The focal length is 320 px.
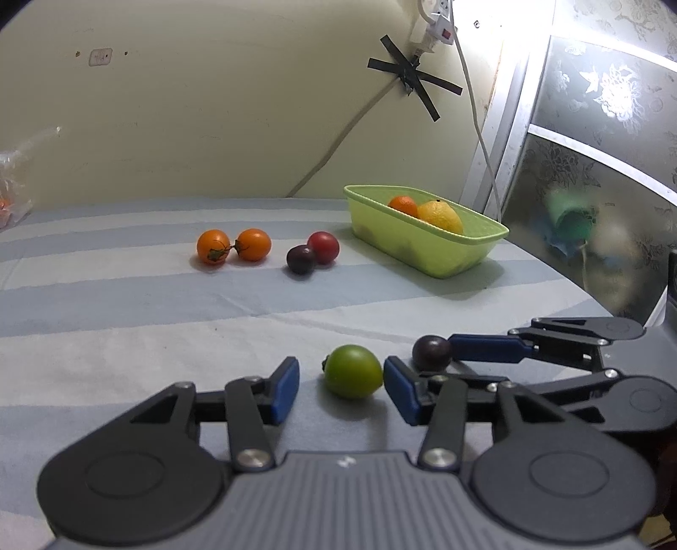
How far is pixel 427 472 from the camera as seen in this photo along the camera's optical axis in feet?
0.18

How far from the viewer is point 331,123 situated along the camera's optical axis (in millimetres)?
456

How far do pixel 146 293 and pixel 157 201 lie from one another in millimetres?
250

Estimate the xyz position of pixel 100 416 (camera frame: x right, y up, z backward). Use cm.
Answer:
(-11.8, -6.0, -10.7)

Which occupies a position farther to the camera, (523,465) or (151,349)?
(151,349)

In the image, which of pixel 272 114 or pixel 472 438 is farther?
pixel 272 114

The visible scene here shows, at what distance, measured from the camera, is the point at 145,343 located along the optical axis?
6.12 inches

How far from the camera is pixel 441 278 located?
0.31m

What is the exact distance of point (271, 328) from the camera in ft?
0.64

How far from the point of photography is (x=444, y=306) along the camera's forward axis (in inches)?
10.43

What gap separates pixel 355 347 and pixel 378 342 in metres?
0.06

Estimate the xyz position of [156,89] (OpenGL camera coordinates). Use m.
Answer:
(-0.253, 0.269, -0.297)

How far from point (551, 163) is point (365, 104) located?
414 mm

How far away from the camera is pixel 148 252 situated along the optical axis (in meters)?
0.24

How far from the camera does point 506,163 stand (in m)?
0.61

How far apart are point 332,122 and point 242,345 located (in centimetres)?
41.5
